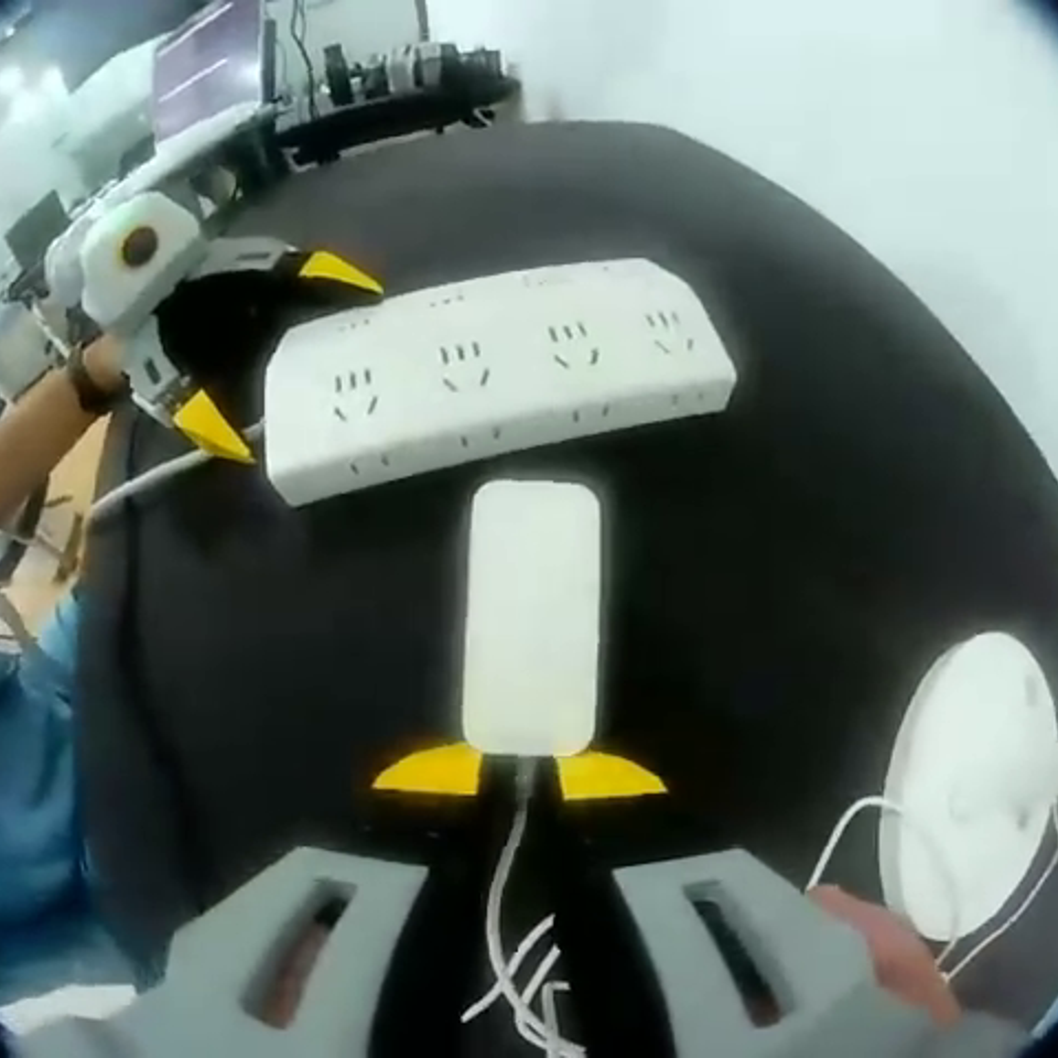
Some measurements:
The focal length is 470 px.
Question: What is the direct line distance between the white plug block at (534,530) and the white power strip at (446,375)? In cm, please.
Answer: 8.8cm

Question: Do you know how wide the white plug block at (534,530) is? In cm, please.
Answer: 3.3cm

